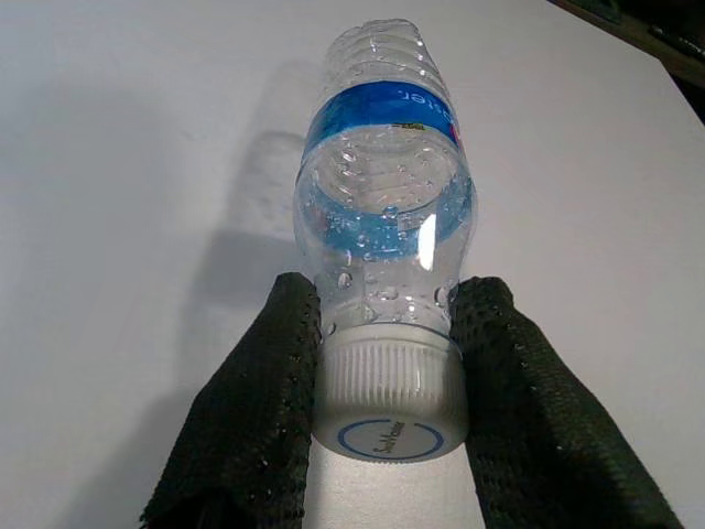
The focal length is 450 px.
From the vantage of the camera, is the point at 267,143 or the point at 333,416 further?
the point at 267,143

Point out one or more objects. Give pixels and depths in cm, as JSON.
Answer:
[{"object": "bottle", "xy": [386, 208], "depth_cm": 10.4}]

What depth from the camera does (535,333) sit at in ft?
0.245

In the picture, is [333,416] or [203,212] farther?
[203,212]

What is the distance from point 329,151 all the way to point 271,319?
5.8 cm

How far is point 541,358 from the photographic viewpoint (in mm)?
69

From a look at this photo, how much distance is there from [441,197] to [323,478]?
85 mm

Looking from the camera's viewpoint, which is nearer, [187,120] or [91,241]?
[91,241]

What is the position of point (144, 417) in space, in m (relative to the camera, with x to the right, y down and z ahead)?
(-0.058, 0.044, 0.121)

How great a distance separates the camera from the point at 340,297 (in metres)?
0.092

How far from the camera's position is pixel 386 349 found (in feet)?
0.259

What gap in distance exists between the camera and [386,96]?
124 mm

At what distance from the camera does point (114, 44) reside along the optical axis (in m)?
0.197

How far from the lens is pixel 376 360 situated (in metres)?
0.078

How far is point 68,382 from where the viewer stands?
118mm

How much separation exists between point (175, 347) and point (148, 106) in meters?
0.108

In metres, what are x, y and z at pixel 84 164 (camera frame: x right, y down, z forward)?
(-0.096, -0.033, 0.156)

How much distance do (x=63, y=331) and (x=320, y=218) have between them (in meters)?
0.081
